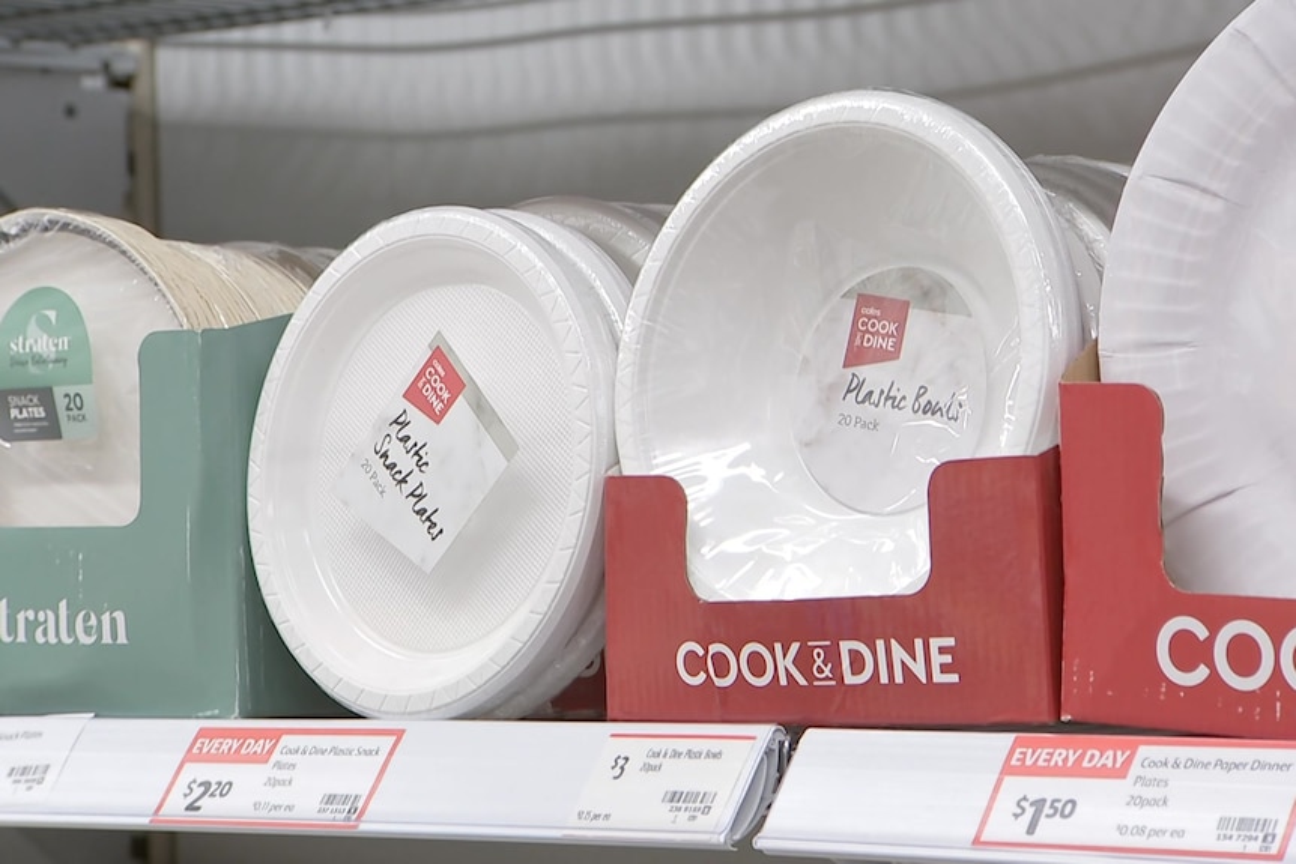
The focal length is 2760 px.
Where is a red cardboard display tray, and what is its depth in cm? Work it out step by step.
Position in the image: (848, 639)
Edge pixels: (609, 639), (1060, 598)
Apparent size = √((1060 − 609)² + (639 − 598)²) = 453 px
True size ≈ 15.3 cm
Depth = focal length × true size / apparent size = 2760 × 15.3 / 453 = 93.2 cm
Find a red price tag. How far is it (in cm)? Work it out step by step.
Position in the image: (278, 779)
Edge pixels: (164, 794), (390, 761)
Apparent size = √((390 − 164)² + (794 − 761)²) = 228 px
True size ≈ 8.3 cm
Depth = focal length × true size / apparent size = 2760 × 8.3 / 228 = 100.5 cm
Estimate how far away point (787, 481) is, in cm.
102.6
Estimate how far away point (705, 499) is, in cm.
101.5
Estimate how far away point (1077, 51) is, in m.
1.244
